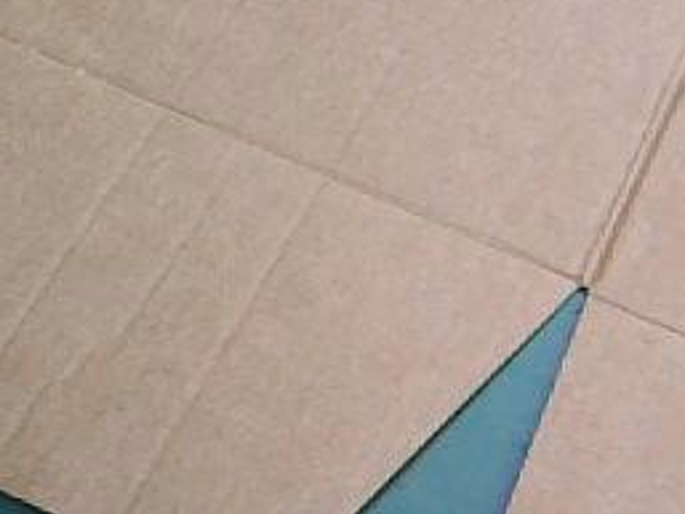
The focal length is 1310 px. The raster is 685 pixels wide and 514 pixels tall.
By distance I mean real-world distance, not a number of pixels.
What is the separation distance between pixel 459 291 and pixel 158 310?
6.1 centimetres

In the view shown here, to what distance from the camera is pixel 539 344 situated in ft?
0.875

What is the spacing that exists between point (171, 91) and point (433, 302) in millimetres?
76

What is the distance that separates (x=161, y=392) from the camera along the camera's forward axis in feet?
0.859

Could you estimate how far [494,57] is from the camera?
11.75 inches

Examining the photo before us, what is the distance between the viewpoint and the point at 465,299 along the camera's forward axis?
27.0 cm

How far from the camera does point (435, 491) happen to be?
25.4 centimetres

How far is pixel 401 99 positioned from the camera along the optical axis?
0.293 meters

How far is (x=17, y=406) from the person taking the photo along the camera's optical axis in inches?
10.27

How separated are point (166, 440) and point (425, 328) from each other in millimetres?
56

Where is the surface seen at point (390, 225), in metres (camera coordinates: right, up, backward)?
(0.010, 0.007, -0.278)

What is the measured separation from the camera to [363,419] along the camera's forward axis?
10.17 inches

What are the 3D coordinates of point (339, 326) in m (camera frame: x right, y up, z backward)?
(0.000, -0.014, -0.268)

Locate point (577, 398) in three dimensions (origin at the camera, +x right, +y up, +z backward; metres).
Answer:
(0.047, -0.028, -0.258)

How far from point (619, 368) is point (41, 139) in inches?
5.19

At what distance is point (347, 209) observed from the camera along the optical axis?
28.0 centimetres

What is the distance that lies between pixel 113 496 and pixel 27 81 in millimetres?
98

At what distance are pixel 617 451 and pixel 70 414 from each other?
0.106 metres
